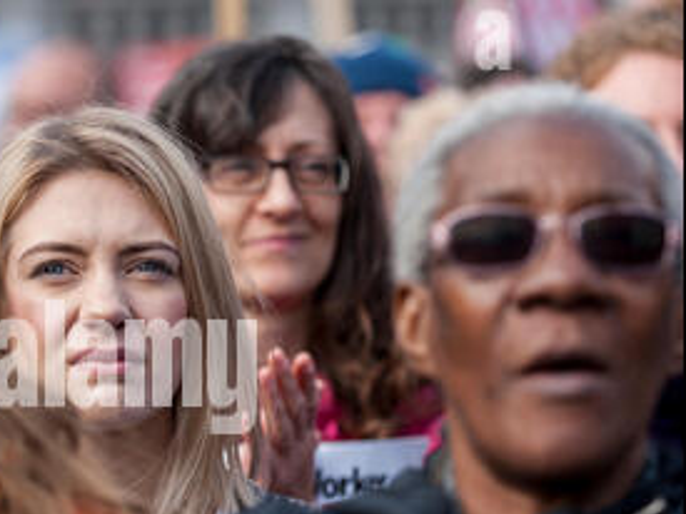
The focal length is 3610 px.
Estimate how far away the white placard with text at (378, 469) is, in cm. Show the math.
Endpoints: (314, 461), (427, 453)
Actual span: about 20.3 cm
Span in pixels = sqrt((427 - 314)^2 + (461 - 453)^2) = 113 px
Distance = focal length * actual span / span in pixels = 3610 * 20.3 / 113 = 648.5 cm
